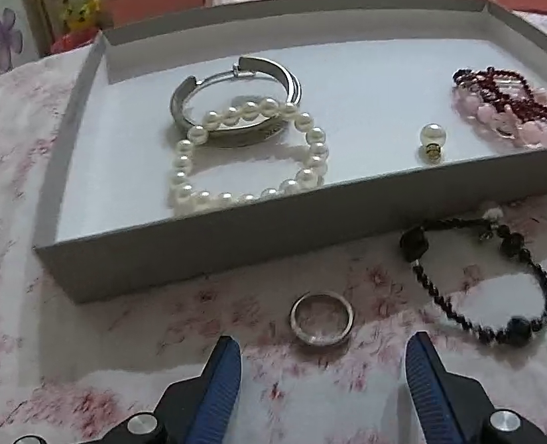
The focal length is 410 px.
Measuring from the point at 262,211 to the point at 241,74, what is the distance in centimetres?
15.5

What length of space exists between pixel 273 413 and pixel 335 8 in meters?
0.286

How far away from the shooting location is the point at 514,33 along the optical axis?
277 mm

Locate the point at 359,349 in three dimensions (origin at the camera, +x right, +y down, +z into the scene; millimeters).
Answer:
(28, 43, 130)

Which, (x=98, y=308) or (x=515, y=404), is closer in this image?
(x=515, y=404)

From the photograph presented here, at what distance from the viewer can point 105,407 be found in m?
0.120

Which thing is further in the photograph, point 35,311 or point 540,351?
point 35,311

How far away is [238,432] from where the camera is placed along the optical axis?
4.49 inches

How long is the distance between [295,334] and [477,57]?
10.49 inches

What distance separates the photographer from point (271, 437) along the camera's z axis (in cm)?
11.2

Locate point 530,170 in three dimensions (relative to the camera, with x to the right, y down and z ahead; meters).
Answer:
(0.110, -0.024, 0.151)

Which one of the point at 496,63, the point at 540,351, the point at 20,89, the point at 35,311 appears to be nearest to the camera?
the point at 540,351

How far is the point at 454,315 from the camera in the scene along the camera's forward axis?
0.427ft

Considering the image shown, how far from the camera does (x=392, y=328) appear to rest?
0.440 ft

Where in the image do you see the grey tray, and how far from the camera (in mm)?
[258,234], 142 mm

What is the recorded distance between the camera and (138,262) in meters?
0.138

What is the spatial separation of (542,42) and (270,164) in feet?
0.810

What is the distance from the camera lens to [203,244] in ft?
0.457
